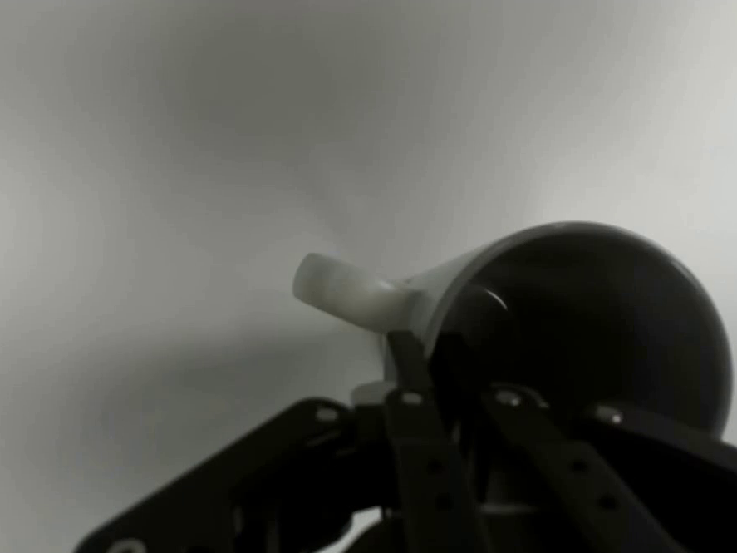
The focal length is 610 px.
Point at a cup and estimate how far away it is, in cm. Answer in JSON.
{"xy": [578, 308], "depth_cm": 22.6}
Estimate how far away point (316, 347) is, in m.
0.281
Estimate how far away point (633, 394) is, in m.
0.205
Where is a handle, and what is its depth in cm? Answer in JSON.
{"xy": [368, 300], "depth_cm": 20.4}
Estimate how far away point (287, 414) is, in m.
0.122
